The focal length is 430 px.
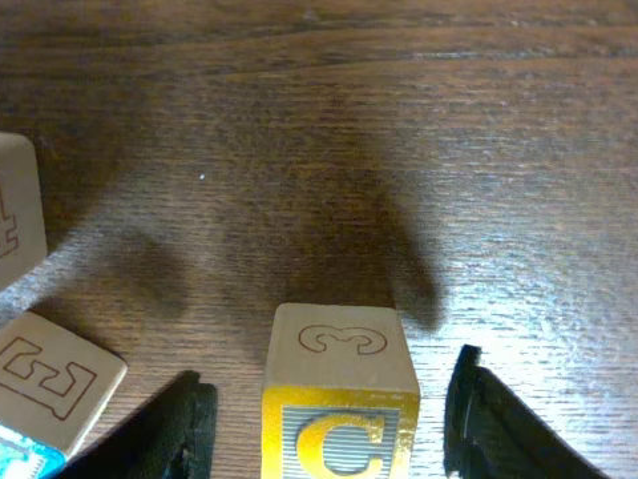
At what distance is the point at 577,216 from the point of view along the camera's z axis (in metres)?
0.098

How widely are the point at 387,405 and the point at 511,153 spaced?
58mm

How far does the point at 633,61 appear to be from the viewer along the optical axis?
86 mm

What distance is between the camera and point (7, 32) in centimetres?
8.5

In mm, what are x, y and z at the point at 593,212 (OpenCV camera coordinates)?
(61, -6, 97)

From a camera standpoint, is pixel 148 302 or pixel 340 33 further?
pixel 148 302

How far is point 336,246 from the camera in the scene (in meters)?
0.101

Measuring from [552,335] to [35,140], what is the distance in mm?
131

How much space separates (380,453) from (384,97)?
2.83 inches

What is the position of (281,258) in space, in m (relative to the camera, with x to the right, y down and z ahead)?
(-0.009, 0.005, 0.103)

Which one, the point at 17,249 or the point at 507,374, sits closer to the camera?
the point at 17,249

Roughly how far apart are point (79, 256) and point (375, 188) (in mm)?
73

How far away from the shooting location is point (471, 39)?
85 mm

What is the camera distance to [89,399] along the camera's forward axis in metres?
0.099

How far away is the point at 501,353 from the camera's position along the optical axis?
11.1cm

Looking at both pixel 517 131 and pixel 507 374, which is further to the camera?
pixel 507 374

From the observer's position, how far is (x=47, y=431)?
0.088 metres

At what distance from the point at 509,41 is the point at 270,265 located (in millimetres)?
69

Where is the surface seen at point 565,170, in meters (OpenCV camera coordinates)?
(0.053, -0.015, 0.094)

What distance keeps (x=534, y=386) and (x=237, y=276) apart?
83mm

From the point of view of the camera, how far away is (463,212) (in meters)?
0.098
